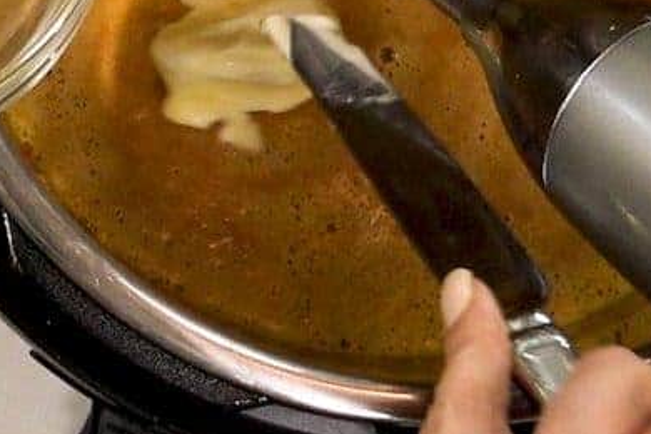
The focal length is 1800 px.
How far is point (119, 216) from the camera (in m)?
0.42
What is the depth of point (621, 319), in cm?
42.0
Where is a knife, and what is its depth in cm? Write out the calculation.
Pixel: (428, 194)
Edge pixels: (291, 17), (568, 374)
Size in the image = √((568 − 291)² + (374 − 17)²) = 452 px
True size ≈ 10.2 cm
Distance from the camera = focal length × true size ÷ size in the image = 1800 × 10.2 ÷ 452 = 40.6 cm
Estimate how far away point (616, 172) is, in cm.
34.7
